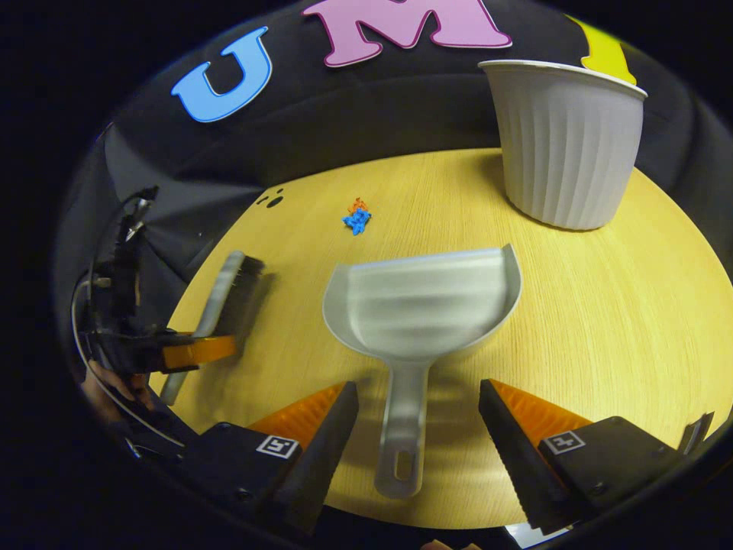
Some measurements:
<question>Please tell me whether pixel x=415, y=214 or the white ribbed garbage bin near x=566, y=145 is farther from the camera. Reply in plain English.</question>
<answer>Of pixel x=415, y=214 and the white ribbed garbage bin near x=566, y=145, the more remote from the camera is pixel x=415, y=214.</answer>
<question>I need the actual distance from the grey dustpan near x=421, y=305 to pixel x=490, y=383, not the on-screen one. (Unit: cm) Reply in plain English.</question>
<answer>Straight-line distance, the grey dustpan near x=421, y=305 to pixel x=490, y=383: 13.1 cm.</answer>
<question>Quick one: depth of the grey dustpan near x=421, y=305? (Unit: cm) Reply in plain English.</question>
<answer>The z-distance from the camera to the grey dustpan near x=421, y=305 is 24.8 cm.</answer>
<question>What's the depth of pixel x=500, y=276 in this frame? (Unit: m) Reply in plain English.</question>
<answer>Along the camera's viewing axis, pixel x=500, y=276 is 0.230 m out.</answer>
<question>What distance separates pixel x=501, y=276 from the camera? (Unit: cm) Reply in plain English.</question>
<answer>Pixel x=501, y=276 has a depth from the camera of 23.0 cm.</answer>
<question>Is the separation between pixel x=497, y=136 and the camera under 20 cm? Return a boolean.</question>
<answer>false</answer>
